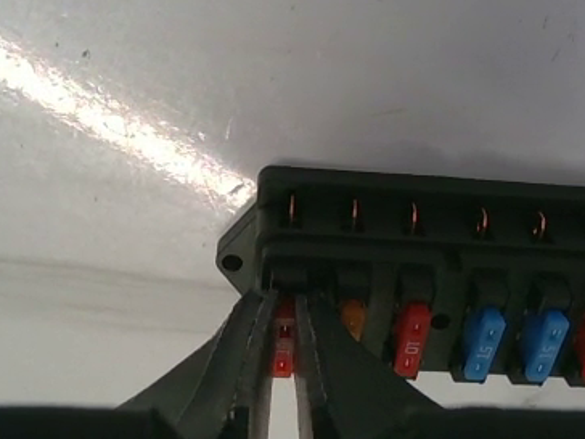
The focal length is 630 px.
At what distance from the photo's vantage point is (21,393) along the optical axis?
205mm

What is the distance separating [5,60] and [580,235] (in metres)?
0.146

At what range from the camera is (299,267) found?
0.148m

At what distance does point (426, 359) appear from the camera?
0.162 metres

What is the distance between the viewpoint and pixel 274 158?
0.162m

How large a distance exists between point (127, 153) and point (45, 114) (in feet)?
0.071

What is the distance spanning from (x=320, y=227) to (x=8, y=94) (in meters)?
0.082

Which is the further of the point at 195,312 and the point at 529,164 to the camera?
the point at 195,312

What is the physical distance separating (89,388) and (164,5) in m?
0.126

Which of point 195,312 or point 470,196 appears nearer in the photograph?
point 470,196

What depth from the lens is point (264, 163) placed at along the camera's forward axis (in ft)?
0.533

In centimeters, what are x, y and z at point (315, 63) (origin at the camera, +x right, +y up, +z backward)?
(0.6, 3.7, -14.9)

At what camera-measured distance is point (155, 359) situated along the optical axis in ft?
0.648

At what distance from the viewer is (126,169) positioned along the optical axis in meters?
0.163

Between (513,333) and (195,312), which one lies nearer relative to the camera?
(513,333)

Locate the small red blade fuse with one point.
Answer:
(283, 343)

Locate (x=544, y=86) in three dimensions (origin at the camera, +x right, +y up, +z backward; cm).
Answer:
(6.1, 3.2, -15.2)

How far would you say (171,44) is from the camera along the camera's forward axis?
0.147 metres
